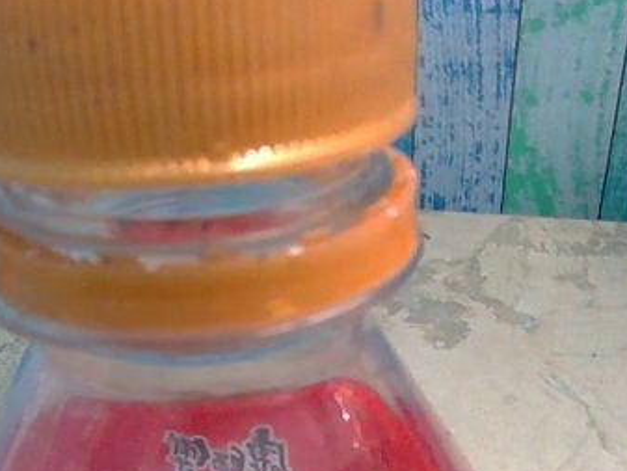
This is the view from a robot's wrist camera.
Question: the depth at point (492, 283) (cm)? Leave out the unit.
Answer: 50.4

Question: Give the depth of point (579, 408) relative to the camera. Answer in cm. Leave out the unit.
Answer: 37.1

Question: How far does the camera sit from point (540, 56) (cm)? Leave out the unit.
Answer: 62.9

Question: Which of point (605, 92) and point (553, 306) is the camera farther from?
Answer: point (605, 92)

Question: Between point (551, 56) and point (540, 56), what's the distance (cm)? Leave out the unit.
Answer: 0.8

Question: What's the camera depth reading for point (590, 8) (cm)? Leave out the unit.
Answer: 60.8

Question: What distance separates point (605, 92) from point (553, 306) (cm)? Leave out the unit.
Answer: 23.7

